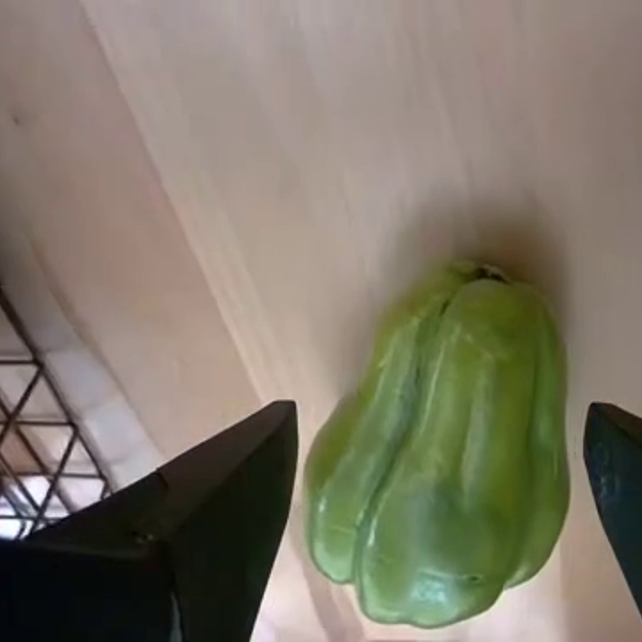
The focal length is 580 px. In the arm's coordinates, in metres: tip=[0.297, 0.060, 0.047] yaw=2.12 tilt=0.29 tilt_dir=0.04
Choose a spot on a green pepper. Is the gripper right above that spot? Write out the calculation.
Green pepper: at (443, 446)
Where the gripper would land: (454, 358)
Gap right in the picture ≈ -0.002 m
Gap up in the picture ≈ -0.019 m
Picture right, in the arm's axes = (cos(yaw), sin(yaw)) = (cos(2.12), sin(2.12)) = (-0.522, 0.853)
Picture up, in the arm's axes = (-sin(yaw), cos(yaw)) = (-0.853, -0.522)
Move = gap right · picture right + gap up · picture up = -0.002 · (-0.522, 0.853) + (-0.019) · (-0.853, -0.522) = (0.017, 0.008) m
New position = tip + move = (0.297, 0.060) + (0.017, 0.008) = (0.314, 0.068) m
Distance to move = √(0.017² + 0.008²) = 0.019 m
Lined up (within 0.02 m)? 0.019 < 0.02, so yes
